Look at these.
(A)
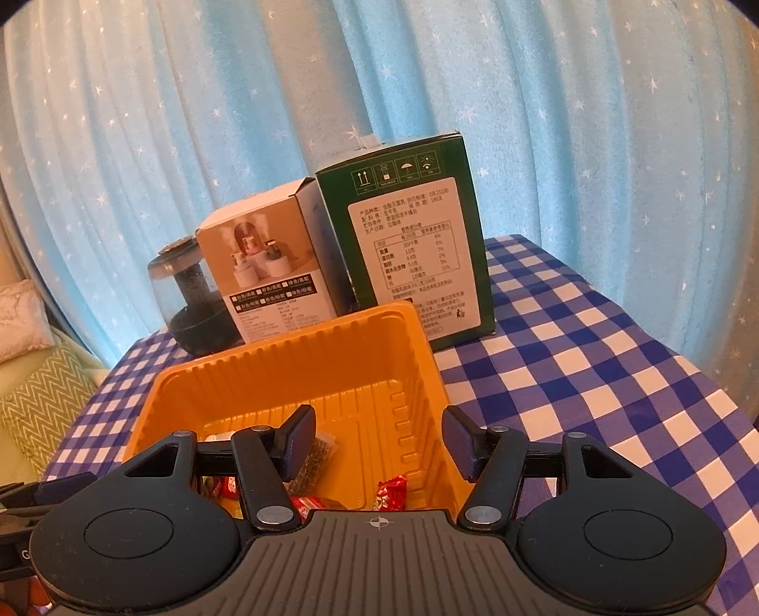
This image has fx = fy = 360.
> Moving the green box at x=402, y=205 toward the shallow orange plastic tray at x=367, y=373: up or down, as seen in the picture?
down
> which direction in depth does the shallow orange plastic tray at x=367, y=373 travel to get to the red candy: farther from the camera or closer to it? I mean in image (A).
closer
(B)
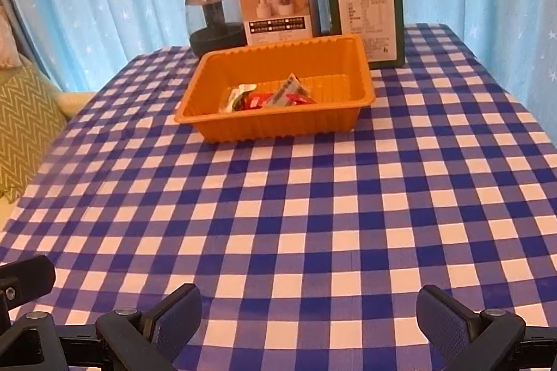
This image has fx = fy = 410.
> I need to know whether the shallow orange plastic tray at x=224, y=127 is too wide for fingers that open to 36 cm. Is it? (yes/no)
no
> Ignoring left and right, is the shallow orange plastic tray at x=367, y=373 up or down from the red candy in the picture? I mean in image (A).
up
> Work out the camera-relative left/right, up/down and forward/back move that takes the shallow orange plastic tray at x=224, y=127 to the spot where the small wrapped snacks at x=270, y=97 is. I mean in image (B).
right 6.0 cm, up 5.4 cm, forward 5.1 cm
